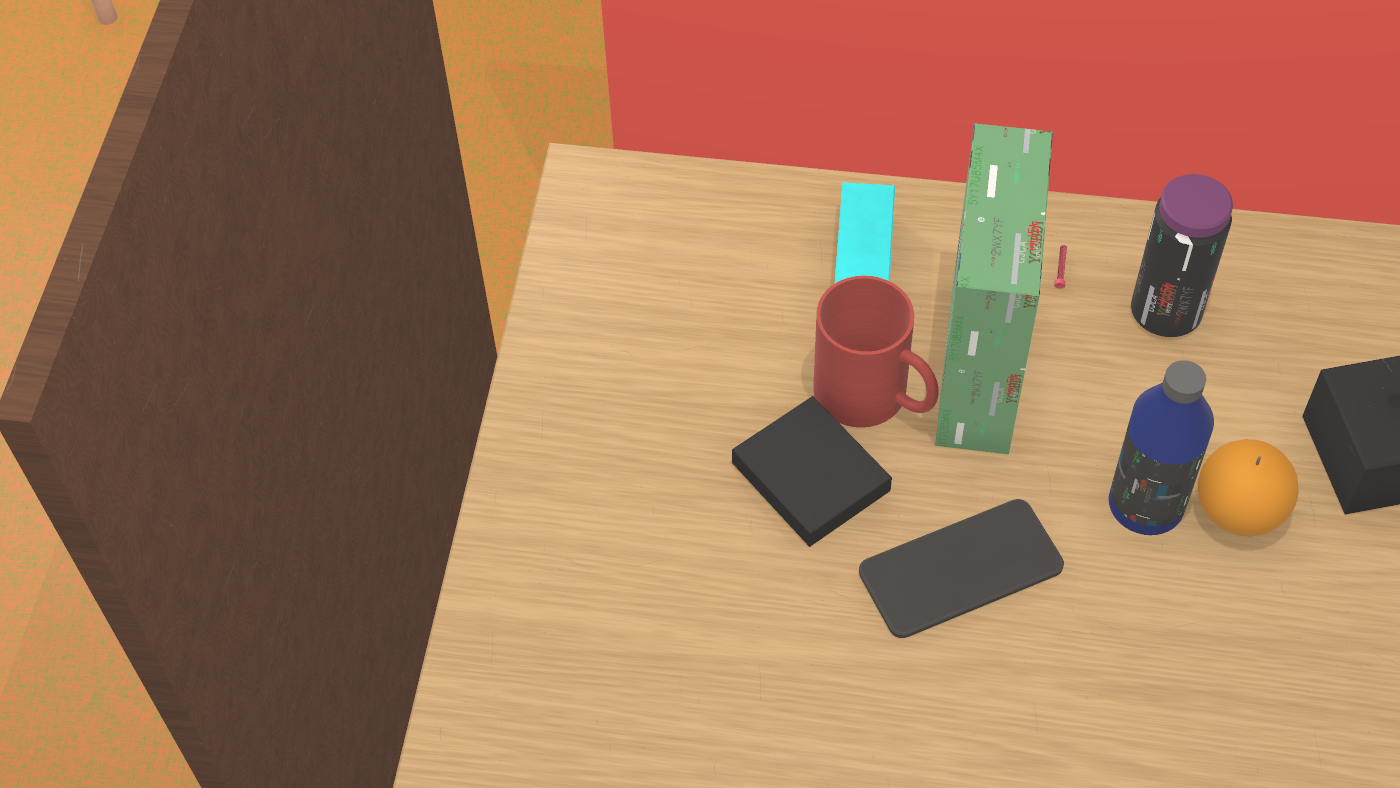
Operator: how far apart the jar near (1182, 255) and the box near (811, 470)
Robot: 0.35 meters
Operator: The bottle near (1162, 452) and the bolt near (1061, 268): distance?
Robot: 0.29 meters
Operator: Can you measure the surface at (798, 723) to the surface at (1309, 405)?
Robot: 0.51 meters
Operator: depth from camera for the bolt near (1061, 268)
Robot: 1.79 meters
